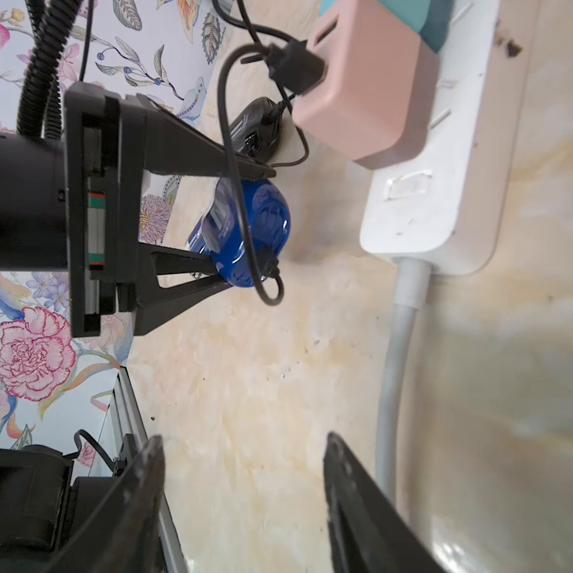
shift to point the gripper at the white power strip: 7 cm right and 6 cm up
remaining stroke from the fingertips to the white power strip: 5 cm
